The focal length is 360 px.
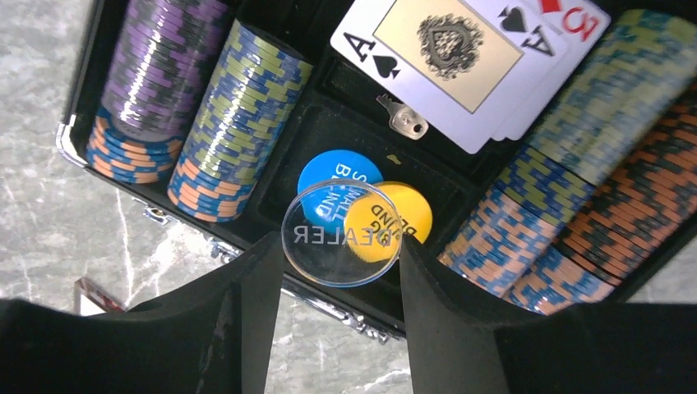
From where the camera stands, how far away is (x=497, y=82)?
0.16m

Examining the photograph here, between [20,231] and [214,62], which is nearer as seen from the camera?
[214,62]

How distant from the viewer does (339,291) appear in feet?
0.63

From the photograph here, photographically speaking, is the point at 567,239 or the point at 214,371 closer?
the point at 214,371

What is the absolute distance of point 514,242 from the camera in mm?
168

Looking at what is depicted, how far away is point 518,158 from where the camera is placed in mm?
170

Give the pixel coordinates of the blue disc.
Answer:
(329, 174)

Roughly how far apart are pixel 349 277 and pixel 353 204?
0.03 meters

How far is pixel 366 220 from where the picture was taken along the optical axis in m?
0.15

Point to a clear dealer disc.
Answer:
(341, 238)

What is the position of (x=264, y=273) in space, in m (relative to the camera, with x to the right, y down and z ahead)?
(-0.027, 0.023, 0.107)

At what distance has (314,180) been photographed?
19.9cm

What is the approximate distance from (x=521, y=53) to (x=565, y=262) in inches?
4.05

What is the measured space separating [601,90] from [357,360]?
223 millimetres

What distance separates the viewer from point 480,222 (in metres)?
0.18

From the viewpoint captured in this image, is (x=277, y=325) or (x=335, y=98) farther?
(x=277, y=325)

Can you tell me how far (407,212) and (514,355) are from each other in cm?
15.5

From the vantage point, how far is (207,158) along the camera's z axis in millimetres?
164

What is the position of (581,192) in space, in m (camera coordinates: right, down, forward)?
(0.101, -0.001, 0.158)
